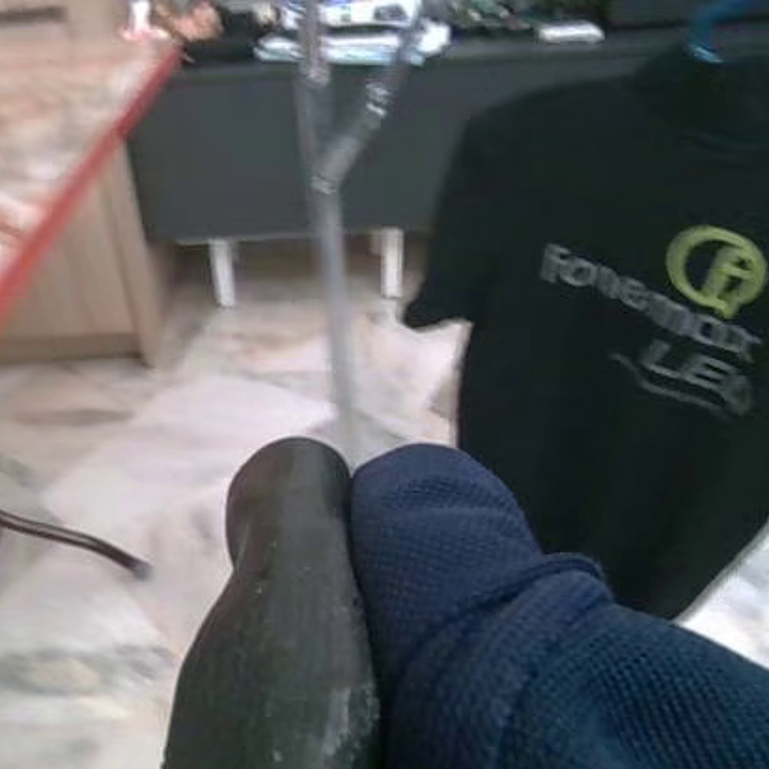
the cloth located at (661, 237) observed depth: 57.7 cm
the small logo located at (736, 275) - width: 7.2 cm
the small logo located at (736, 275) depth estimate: 54.7 cm
